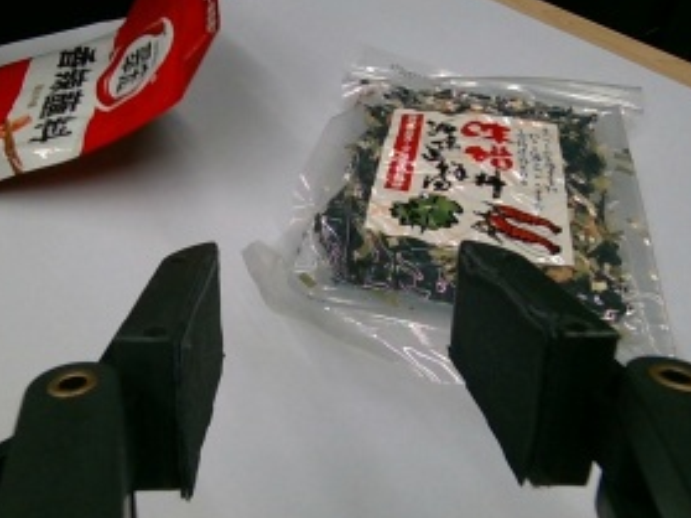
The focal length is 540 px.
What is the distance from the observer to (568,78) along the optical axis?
40.6cm

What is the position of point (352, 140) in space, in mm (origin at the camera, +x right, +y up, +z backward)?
(4, 72, -324)

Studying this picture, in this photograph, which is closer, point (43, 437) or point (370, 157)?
point (43, 437)

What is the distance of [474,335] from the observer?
0.097 meters

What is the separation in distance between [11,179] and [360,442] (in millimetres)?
266

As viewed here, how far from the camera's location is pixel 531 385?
8.0 cm

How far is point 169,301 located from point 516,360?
5.2cm

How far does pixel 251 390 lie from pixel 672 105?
0.343 meters

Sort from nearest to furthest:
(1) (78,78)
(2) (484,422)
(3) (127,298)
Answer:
(2) (484,422) < (3) (127,298) < (1) (78,78)

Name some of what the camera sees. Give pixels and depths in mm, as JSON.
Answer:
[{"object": "bag", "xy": [459, 197], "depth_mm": 287}]

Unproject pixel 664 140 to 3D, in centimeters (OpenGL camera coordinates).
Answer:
(19.9, 7.5, -35.5)

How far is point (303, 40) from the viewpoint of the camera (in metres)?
0.444

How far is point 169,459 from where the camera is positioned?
7.0cm

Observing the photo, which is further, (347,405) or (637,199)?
(637,199)

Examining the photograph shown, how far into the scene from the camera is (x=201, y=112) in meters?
0.368

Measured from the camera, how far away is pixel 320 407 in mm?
222

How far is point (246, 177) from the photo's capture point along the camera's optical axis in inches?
12.67

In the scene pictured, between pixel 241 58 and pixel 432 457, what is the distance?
33.8cm
